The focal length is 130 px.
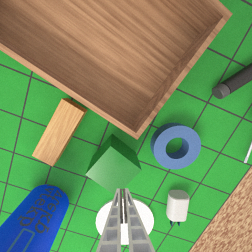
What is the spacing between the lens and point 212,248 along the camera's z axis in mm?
1397

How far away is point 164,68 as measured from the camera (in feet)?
0.555

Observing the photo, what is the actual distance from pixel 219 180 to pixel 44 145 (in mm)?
274

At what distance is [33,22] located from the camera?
0.144 metres

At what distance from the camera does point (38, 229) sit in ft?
0.457

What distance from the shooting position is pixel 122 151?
0.520 feet

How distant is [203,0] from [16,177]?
1.060 feet

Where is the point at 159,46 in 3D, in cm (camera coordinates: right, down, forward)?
(4.0, -9.8, 16.2)

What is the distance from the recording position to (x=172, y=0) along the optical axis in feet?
0.455

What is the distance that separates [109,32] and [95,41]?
1.9 centimetres

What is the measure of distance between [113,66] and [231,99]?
0.554 feet

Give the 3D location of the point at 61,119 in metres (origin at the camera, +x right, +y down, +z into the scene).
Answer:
(-0.083, -0.009, 0.158)

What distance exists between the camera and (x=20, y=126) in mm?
176

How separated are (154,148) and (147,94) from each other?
0.243 feet

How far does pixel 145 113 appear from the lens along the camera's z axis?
159mm

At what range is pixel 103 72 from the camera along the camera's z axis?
16.4cm

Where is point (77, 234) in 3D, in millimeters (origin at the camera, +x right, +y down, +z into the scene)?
(-91, 200, 231)
